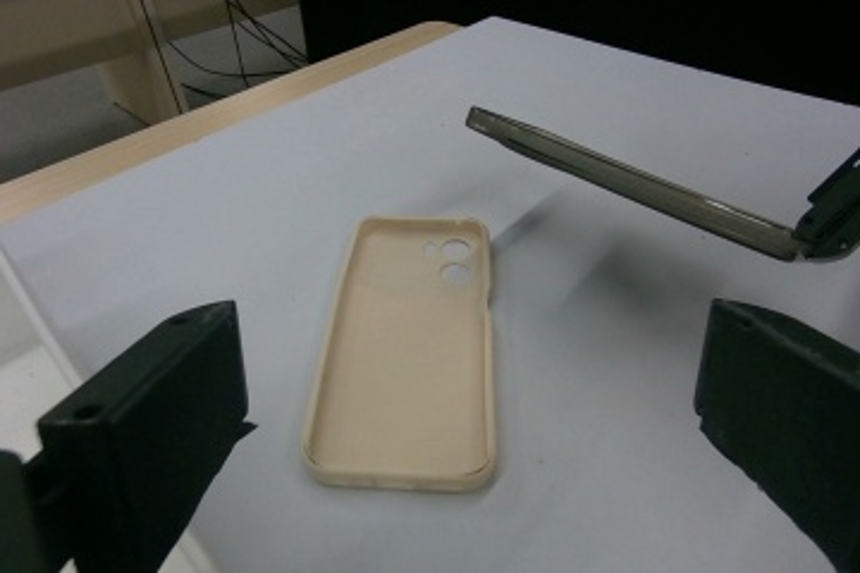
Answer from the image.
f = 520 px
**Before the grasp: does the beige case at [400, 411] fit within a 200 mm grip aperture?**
Yes.

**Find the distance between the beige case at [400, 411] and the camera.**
23.6 cm.

